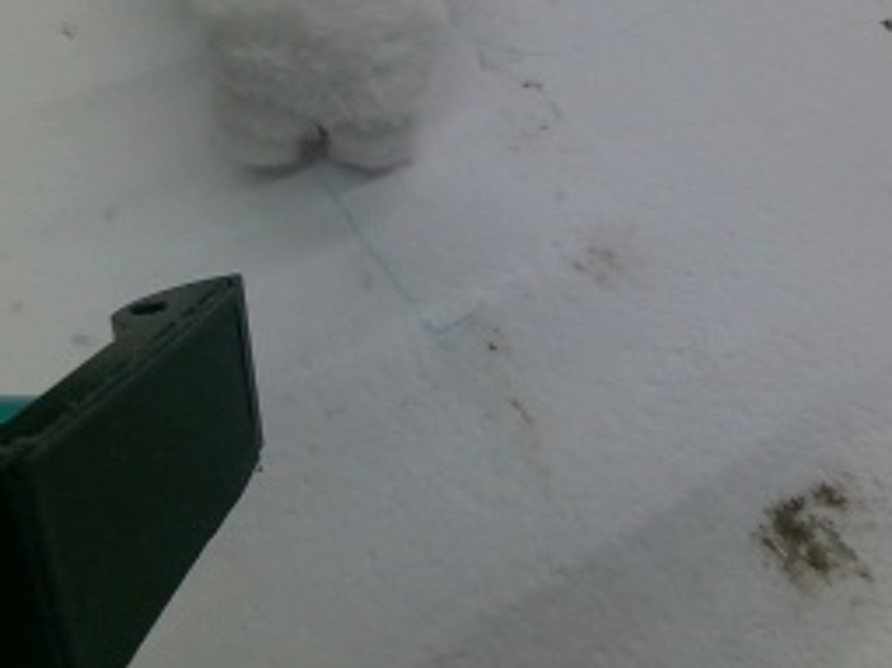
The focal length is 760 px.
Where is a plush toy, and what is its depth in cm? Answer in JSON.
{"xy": [316, 8], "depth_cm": 14.1}
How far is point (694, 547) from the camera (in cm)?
15.1
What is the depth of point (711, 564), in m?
0.15
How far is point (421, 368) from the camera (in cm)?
16.2
